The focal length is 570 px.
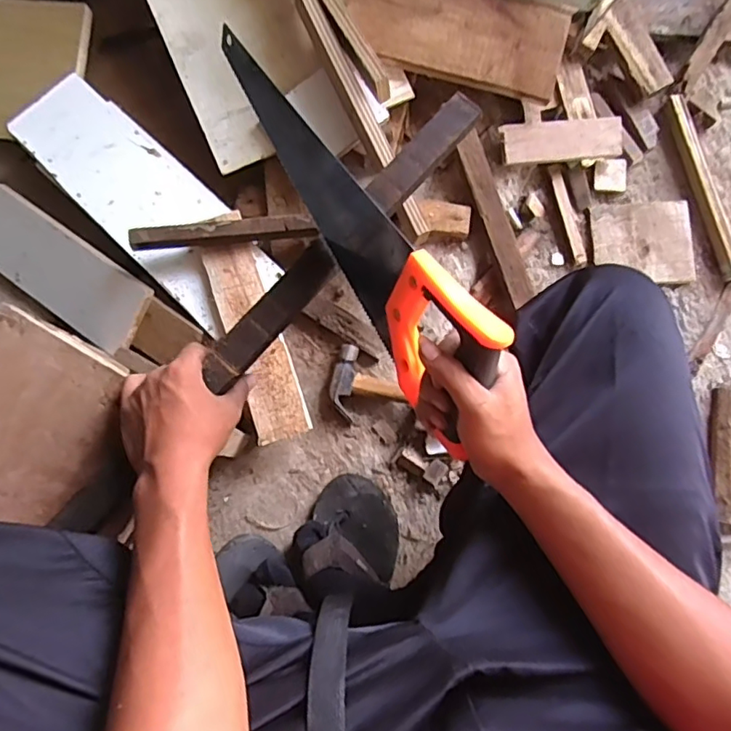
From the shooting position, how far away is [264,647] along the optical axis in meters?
0.406

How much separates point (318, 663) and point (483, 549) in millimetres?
142

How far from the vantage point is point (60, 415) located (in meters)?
0.508

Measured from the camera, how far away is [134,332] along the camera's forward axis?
71.1 cm

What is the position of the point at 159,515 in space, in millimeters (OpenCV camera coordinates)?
(-143, 104, 393)

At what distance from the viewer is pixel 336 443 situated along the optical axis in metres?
0.717

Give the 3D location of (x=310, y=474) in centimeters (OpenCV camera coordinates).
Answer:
(-6.9, 13.6, 70.8)

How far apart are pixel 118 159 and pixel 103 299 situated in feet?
0.602

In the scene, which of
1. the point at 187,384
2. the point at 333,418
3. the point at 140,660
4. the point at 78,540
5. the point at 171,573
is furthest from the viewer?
the point at 333,418

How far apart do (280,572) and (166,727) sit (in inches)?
14.16

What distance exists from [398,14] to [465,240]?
0.300 meters

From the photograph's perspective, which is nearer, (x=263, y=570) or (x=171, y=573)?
(x=171, y=573)

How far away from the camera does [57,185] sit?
0.738m

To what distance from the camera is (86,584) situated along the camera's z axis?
0.388 m

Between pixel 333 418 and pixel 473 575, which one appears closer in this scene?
pixel 473 575

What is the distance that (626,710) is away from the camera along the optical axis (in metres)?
0.362

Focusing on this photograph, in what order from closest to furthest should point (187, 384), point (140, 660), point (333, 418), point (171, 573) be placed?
1. point (140, 660)
2. point (171, 573)
3. point (187, 384)
4. point (333, 418)

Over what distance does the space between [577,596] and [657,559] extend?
60 mm

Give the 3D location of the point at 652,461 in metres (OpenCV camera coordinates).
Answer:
(0.225, 0.076, 0.444)

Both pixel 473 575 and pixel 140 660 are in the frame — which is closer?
pixel 140 660

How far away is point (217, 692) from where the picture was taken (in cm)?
32.4

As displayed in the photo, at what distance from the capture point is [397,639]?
1.296ft

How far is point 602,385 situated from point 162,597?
0.367 meters
